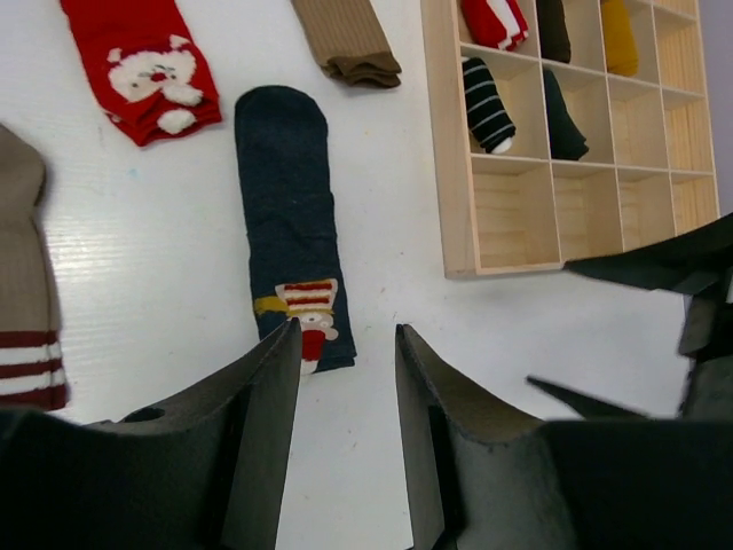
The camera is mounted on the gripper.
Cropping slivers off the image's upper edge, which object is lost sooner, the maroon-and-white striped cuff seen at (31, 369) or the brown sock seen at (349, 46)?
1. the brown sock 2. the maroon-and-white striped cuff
1. the brown sock
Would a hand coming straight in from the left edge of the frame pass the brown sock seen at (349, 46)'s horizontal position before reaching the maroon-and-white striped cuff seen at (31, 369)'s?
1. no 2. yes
1. no
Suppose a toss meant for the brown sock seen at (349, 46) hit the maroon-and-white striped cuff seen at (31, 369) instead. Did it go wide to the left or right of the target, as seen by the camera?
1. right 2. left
2. left
